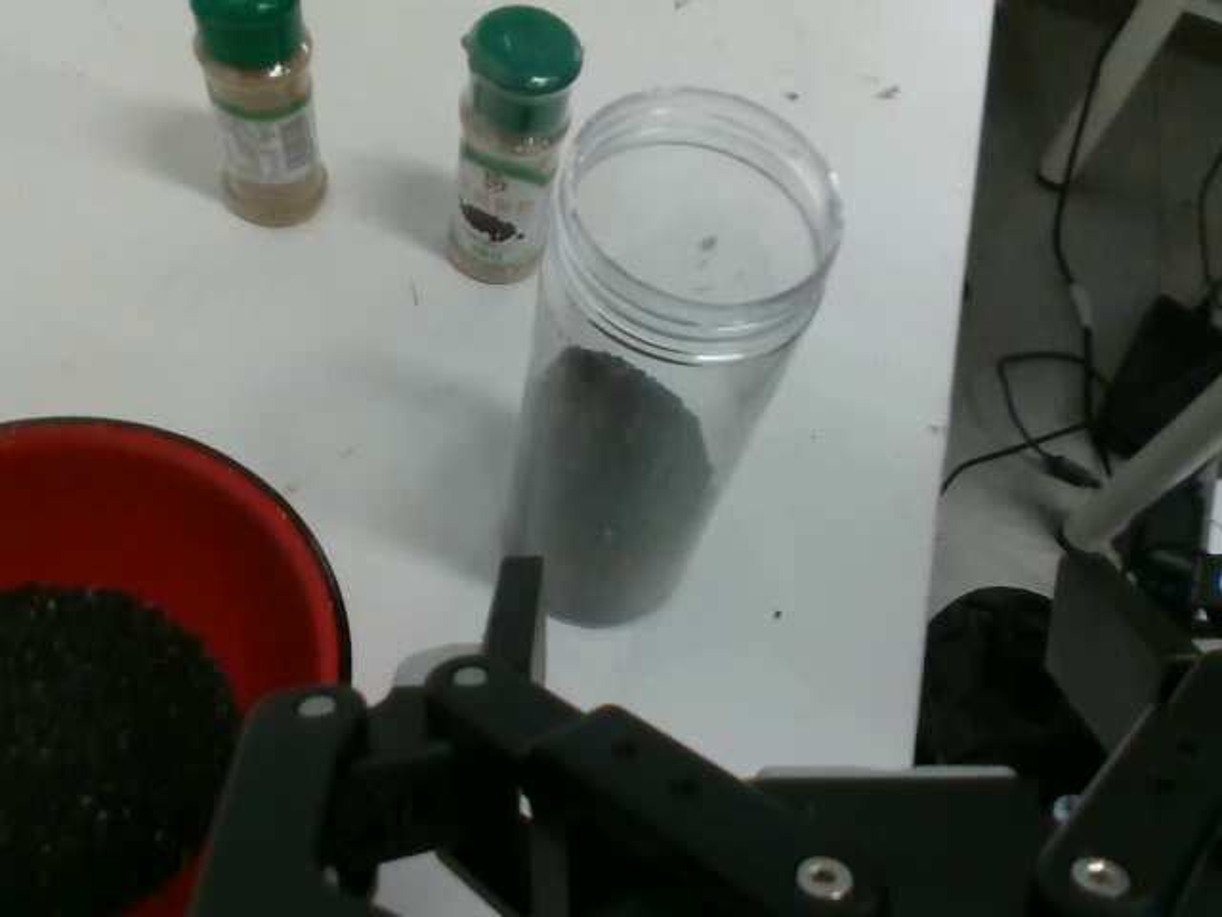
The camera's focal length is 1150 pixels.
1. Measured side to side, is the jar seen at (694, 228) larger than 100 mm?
Nope
